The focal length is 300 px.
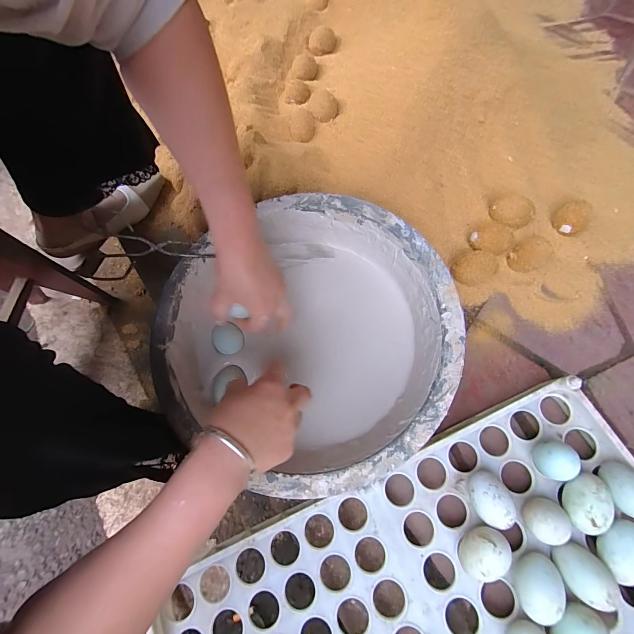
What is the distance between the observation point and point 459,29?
45.2cm

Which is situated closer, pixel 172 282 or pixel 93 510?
pixel 172 282

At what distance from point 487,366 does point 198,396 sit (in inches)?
16.41

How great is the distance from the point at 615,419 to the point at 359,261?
0.42m

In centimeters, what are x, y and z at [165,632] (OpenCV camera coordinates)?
(-17.5, 36.4, 35.1)

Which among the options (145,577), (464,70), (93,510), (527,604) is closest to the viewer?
(145,577)

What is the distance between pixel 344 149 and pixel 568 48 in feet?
2.06

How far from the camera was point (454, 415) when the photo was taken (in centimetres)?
43.1

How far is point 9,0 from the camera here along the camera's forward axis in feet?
0.54

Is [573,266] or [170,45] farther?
[573,266]

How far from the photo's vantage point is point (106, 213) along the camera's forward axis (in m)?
0.55

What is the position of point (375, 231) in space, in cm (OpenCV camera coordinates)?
(8.5, -12.4, 44.0)

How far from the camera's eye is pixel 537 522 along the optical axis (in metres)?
0.33

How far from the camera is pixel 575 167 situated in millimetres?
535

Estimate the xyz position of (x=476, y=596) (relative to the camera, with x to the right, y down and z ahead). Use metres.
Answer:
(0.180, 0.315, 0.343)

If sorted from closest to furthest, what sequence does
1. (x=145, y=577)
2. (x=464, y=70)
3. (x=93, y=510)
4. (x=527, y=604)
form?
(x=145, y=577) → (x=527, y=604) → (x=464, y=70) → (x=93, y=510)

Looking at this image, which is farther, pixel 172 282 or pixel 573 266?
pixel 573 266

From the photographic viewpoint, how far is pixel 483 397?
0.44 meters

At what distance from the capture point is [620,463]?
1.183ft

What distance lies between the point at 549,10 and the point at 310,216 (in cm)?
86.5

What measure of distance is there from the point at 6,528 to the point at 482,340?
33.66 inches

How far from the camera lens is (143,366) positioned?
23.92 inches

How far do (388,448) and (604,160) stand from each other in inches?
26.14
